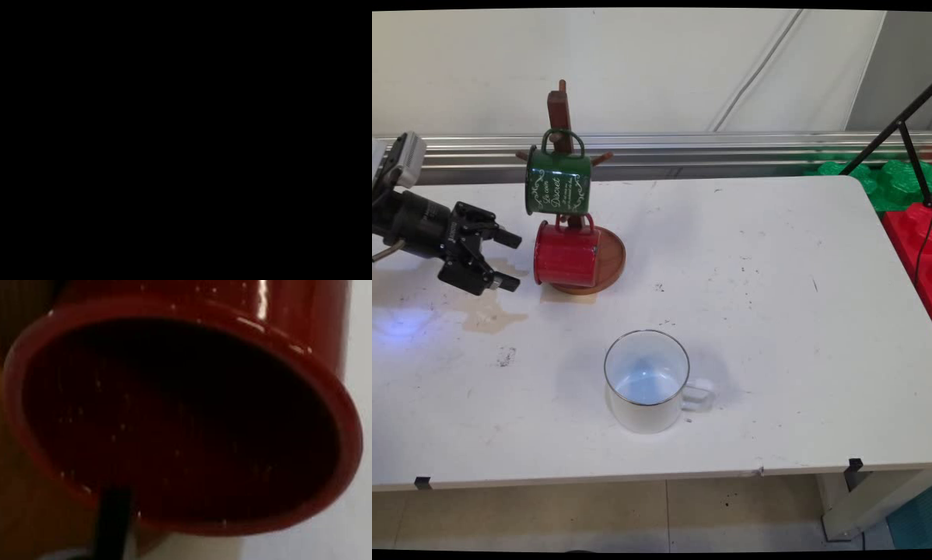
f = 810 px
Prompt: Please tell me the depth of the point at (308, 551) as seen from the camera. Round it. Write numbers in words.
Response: thirty centimetres

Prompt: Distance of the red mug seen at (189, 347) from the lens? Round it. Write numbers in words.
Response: twenty-nine centimetres

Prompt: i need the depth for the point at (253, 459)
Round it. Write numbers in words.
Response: twenty-six centimetres

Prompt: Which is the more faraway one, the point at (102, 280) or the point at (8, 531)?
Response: the point at (8, 531)

